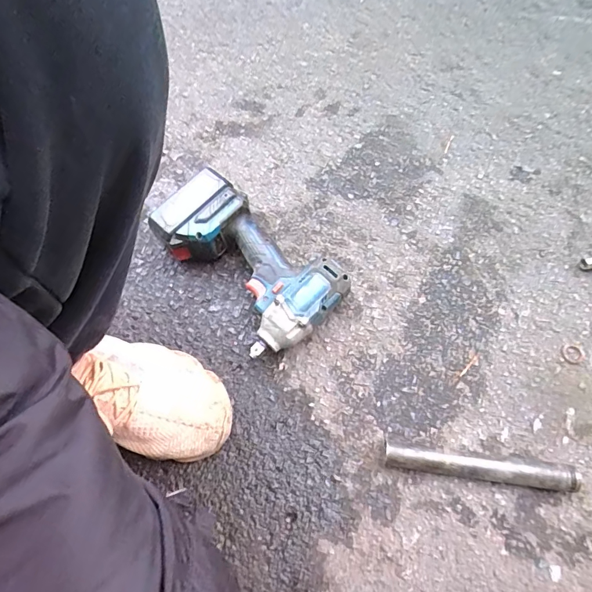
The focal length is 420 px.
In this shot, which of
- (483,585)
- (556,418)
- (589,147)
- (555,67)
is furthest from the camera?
(555,67)

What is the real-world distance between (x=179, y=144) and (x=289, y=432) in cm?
46.2

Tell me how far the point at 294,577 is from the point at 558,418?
13.30 inches

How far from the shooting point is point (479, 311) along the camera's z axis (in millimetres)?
530

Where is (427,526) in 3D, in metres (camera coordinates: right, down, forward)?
(0.139, 0.243, 0.442)

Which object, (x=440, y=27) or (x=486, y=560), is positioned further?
(x=440, y=27)

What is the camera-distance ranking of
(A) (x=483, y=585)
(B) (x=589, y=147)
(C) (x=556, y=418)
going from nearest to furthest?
(A) (x=483, y=585)
(C) (x=556, y=418)
(B) (x=589, y=147)

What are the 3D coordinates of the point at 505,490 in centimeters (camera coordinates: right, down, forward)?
(22.3, 20.7, 44.6)

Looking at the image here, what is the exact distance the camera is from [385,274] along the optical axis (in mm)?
556

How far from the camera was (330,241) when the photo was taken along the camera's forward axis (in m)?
0.58

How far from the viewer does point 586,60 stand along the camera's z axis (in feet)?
2.19

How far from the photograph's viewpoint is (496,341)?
0.51 meters

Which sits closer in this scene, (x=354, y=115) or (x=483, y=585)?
(x=483, y=585)

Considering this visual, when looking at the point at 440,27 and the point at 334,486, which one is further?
the point at 440,27

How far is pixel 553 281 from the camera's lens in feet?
1.76

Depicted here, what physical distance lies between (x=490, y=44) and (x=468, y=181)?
27.9 cm

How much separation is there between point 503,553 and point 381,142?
54.5cm

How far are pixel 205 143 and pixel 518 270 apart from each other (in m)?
0.49

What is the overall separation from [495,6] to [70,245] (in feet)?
2.88

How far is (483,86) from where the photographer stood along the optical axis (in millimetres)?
671

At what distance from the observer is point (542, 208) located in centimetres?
58.1

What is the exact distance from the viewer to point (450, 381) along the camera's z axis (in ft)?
1.63

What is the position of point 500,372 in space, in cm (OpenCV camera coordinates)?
(24.3, 9.2, 49.8)
